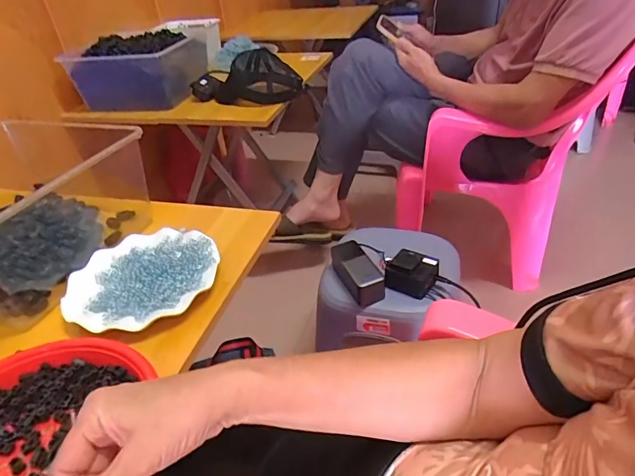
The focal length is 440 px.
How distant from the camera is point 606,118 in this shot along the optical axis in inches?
81.49

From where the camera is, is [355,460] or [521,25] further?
[521,25]

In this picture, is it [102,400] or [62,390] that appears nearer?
[102,400]

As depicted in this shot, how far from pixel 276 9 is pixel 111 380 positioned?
8.451 ft

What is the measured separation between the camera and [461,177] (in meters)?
1.087

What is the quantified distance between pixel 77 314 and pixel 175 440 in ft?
0.983

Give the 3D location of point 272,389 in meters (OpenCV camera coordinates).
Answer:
(-0.032, 0.109, 0.318)

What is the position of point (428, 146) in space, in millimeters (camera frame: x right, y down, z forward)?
(259, -214, 1016)

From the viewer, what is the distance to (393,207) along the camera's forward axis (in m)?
1.624

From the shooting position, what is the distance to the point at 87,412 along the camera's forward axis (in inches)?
11.54

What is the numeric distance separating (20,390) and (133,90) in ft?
2.855

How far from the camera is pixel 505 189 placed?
1.096 metres

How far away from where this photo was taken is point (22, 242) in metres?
0.627

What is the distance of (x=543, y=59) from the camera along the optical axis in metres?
0.845

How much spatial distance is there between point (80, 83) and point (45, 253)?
0.721m

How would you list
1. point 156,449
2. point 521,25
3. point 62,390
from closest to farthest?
point 156,449
point 62,390
point 521,25

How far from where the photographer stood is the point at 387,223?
1.613m

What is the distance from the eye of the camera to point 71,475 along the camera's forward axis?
0.290 metres

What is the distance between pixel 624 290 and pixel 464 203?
1572mm

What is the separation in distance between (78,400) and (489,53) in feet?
3.502

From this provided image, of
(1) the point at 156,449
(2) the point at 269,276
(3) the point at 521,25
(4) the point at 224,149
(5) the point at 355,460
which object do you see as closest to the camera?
(1) the point at 156,449

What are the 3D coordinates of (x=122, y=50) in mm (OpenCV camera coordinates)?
(-485, -466, 1091)

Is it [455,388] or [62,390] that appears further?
[62,390]
